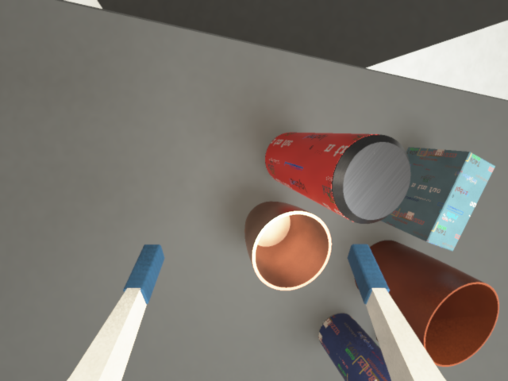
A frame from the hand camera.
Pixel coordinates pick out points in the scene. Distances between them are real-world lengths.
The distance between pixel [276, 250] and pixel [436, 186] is 17.4 cm.
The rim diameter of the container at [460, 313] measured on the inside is 8.6 cm.
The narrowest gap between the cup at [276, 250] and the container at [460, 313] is 9.4 cm.
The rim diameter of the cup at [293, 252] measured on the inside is 6.7 cm.
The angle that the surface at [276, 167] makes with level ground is 90°.
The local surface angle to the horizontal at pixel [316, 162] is 90°.
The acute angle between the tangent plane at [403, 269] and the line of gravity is 2°.
